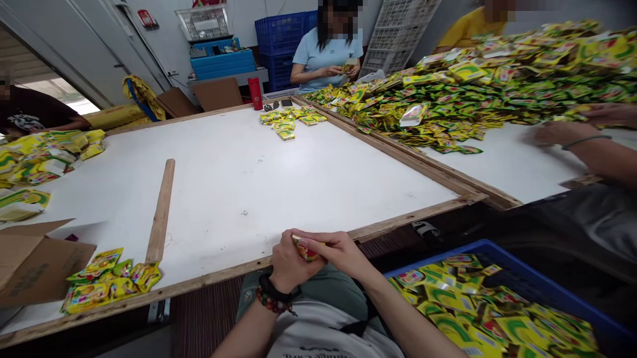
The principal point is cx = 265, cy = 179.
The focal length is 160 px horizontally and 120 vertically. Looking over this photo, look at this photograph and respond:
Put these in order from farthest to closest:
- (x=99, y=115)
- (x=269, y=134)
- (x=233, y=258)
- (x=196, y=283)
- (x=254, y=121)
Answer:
(x=99, y=115)
(x=254, y=121)
(x=269, y=134)
(x=233, y=258)
(x=196, y=283)

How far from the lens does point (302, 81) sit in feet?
3.693

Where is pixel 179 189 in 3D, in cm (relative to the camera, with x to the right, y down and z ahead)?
(-31.2, 5.0, 56.4)

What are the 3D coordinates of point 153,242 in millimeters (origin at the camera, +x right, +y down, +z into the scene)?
(-286, 215, 396)

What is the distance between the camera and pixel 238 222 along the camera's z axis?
43.4cm

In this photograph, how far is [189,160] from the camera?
2.284 feet

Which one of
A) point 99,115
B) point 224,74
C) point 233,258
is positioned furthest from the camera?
point 224,74

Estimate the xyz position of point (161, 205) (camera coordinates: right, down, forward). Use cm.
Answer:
(-33.0, 11.1, 49.3)

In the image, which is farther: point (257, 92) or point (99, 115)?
point (99, 115)

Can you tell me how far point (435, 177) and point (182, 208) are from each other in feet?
2.572

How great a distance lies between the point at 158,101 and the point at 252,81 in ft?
5.162

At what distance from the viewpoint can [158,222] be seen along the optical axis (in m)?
0.442

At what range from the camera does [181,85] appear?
6.857ft

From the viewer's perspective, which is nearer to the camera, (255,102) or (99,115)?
(255,102)

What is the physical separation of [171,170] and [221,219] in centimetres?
37.6

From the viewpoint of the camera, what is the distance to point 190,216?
1.525 ft

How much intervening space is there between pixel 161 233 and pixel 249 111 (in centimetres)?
98.9

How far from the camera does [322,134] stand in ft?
2.334

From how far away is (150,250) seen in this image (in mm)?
382

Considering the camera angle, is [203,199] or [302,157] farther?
[302,157]

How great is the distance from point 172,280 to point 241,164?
0.480m

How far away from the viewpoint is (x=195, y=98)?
7.578 feet

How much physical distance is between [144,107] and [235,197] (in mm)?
2060
